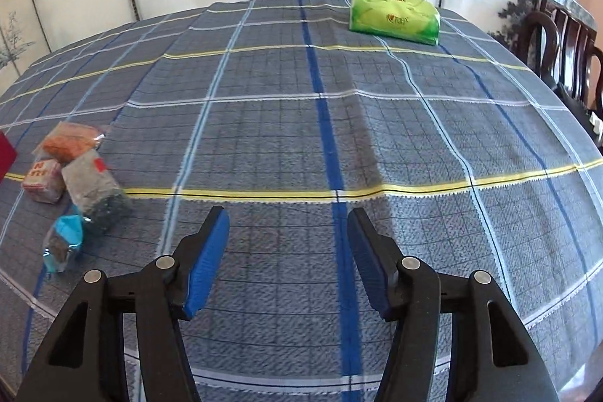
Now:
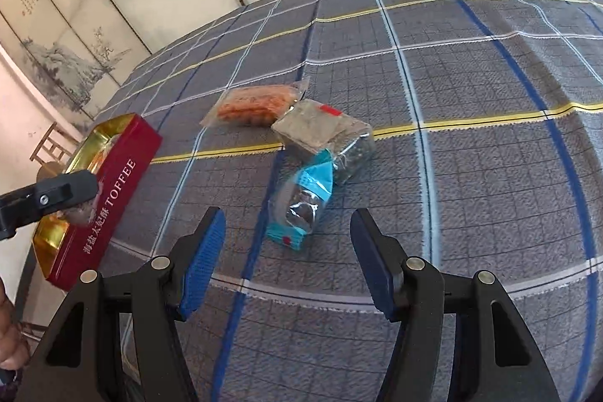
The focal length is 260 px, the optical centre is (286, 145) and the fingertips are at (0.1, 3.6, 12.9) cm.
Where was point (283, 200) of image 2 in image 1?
[46, 240]
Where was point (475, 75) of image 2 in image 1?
[268, 140]
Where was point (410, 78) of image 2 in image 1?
[200, 136]
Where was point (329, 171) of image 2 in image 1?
[78, 223]
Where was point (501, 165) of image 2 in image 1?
[246, 250]
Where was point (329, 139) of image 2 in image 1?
[86, 194]
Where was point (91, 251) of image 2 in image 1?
out of view
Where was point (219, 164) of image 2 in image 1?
[39, 193]
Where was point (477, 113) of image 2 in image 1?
[244, 185]
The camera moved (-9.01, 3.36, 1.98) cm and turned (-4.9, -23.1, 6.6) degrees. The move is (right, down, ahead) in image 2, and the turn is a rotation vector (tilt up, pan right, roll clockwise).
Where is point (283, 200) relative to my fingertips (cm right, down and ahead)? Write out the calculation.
Same point in image 1: (46, 240)
Lens distortion: too large to triangulate
Depth: about 13.7 cm
Right of the camera = (x - centre x) * depth / focal length = (283 - 286) * 13.7 / 260 = -0.2 cm
Down from the camera = (y - centre y) * depth / focal length = (200 - 145) * 13.7 / 260 = 2.9 cm
Offset = (right, down, depth) - fingertips = (-0.2, 2.9, 13.7) - (0.1, 3.6, 12.9) = (-0.3, -0.7, 0.8) cm
Would the fingertips close on that exact spot? maybe
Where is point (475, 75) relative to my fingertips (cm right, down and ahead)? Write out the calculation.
Same point in image 1: (268, 140)
Lens distortion: too large to triangulate
Depth: about 16.2 cm
Right of the camera: about 15.2 cm
Down from the camera: about -5.6 cm
Offset = (right, down, depth) - fingertips = (15.2, -5.6, 16.2) - (0.1, 3.6, 12.9) = (15.1, -9.2, 3.3) cm
Would the fingertips close on that exact spot? no
